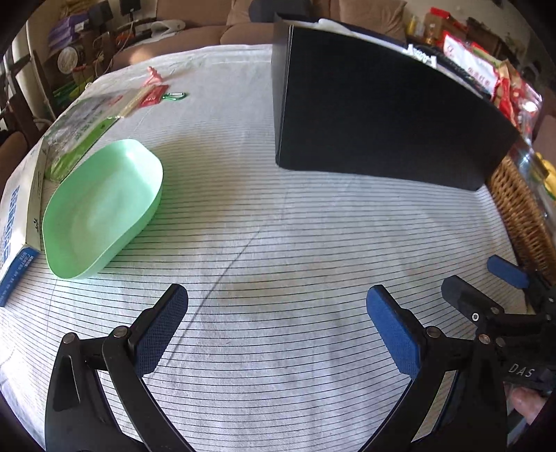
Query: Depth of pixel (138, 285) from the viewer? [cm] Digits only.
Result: 12.3
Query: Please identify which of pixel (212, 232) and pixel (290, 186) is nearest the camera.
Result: pixel (212, 232)
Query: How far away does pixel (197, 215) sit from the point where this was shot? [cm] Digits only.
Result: 15.6
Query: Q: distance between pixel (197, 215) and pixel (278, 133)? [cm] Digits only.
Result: 9.0
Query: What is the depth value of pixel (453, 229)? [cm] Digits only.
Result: 16.7
